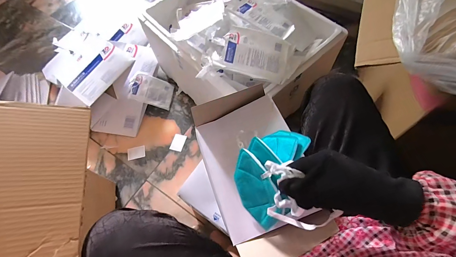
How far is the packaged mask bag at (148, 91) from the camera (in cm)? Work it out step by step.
Edge pixels: (129, 83), (172, 96)
True size ≈ 19.3 cm
Size in the image = sqrt((172 - 129)^2 + (96 - 83)^2) = 45 px
Focal length ≈ 230 px
Distance from the camera = focal length * true size / size in the image = 230 * 19.3 / 45 = 98.6 cm
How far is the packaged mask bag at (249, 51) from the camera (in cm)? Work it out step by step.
Edge pixels: (223, 37), (289, 57)
True size ≈ 17.9 cm
Size in the image = sqrt((289 - 223)^2 + (57 - 37)^2) = 69 px
Distance from the camera = focal length * true size / size in the image = 230 * 17.9 / 69 = 59.7 cm
